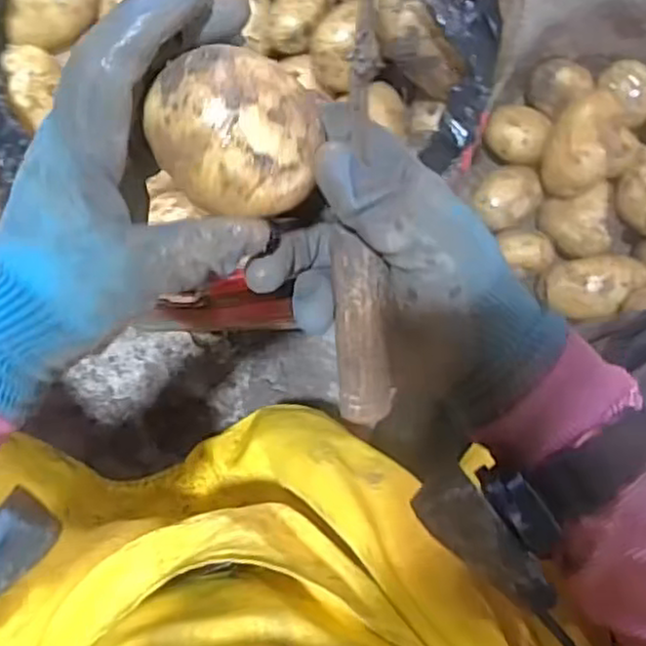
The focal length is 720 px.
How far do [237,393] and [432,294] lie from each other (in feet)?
1.63

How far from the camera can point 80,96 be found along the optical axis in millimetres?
259

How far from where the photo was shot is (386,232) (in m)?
0.29

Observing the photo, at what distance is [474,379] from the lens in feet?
1.04

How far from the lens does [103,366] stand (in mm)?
754

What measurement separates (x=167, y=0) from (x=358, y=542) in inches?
12.07

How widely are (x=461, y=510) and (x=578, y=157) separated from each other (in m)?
0.49

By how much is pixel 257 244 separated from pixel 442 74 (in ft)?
0.98

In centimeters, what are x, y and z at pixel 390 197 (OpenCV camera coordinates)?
(2.7, -5.1, 28.5)

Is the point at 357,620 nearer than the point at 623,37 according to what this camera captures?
Yes

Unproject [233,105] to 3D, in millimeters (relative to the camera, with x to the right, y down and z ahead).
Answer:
(-34, -82, 266)

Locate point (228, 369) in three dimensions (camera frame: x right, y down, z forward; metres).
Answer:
(-0.103, 0.049, 0.771)

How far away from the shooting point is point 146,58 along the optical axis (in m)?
0.27

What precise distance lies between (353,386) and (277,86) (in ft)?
0.47

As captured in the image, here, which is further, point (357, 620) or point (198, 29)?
point (357, 620)

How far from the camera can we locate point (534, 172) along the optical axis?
0.74 metres

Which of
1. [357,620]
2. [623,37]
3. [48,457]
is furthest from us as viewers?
[623,37]

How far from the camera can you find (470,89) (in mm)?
512

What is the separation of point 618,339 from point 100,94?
355 millimetres

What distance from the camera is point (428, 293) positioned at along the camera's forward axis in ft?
0.98

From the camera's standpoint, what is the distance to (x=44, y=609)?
0.38 meters

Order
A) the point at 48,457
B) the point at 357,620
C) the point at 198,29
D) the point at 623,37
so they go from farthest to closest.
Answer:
the point at 623,37 → the point at 48,457 → the point at 357,620 → the point at 198,29
